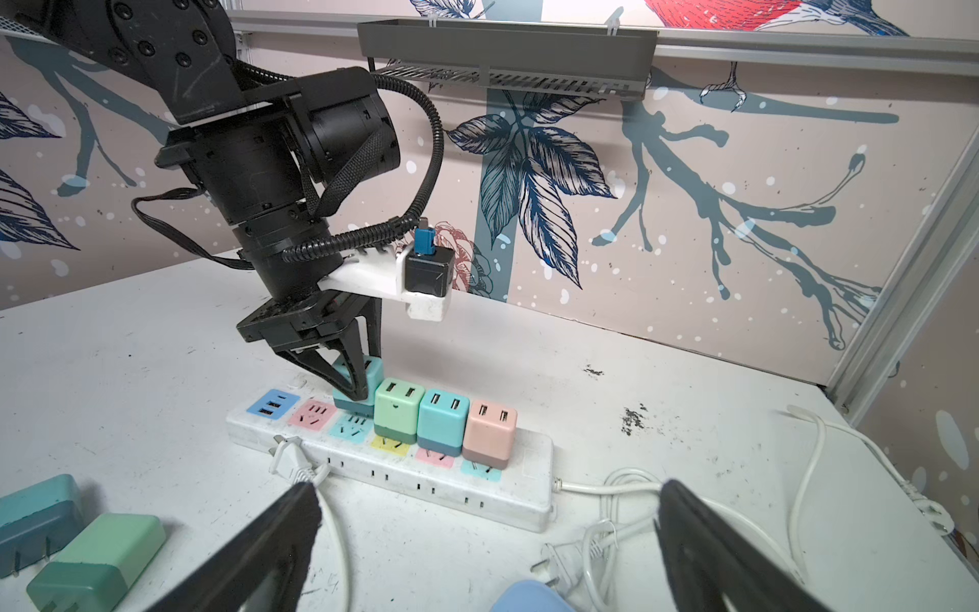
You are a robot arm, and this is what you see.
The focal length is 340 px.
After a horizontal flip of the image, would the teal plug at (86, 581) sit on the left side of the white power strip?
no
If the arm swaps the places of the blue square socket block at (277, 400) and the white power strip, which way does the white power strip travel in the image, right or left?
left
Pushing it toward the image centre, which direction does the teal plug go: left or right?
right
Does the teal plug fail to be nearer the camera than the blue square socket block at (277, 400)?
no
